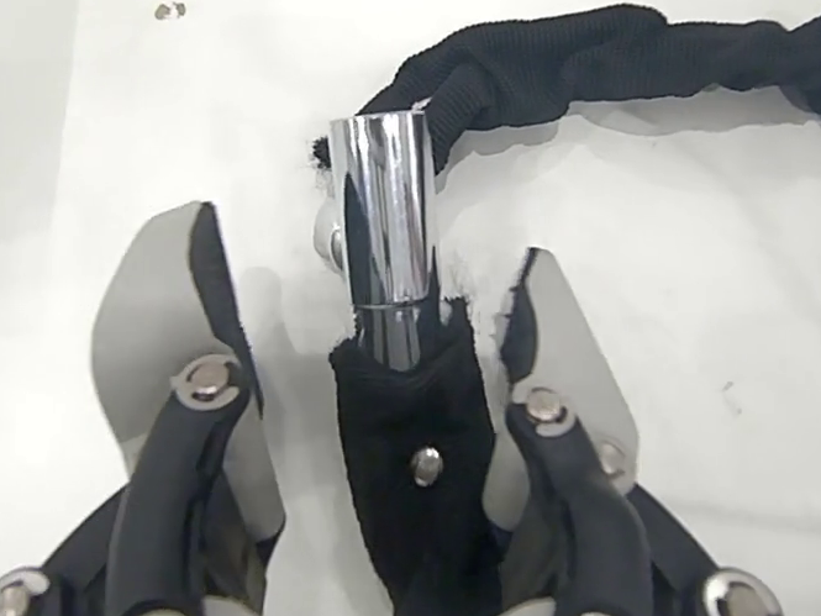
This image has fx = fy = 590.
What is the maximum extent of the chrome cylinder @ (380, 208)?
A. 0.048 metres
B. 0.025 metres

A

Could a parallel gripper set to 0.039 metres close around the chrome cylinder @ (380, 208)?
A. Yes
B. No

A

Need depth of the chrome cylinder @ (380, 208) from the camera.
A. 0.062 metres
B. 0.112 metres
C. 0.203 metres

B

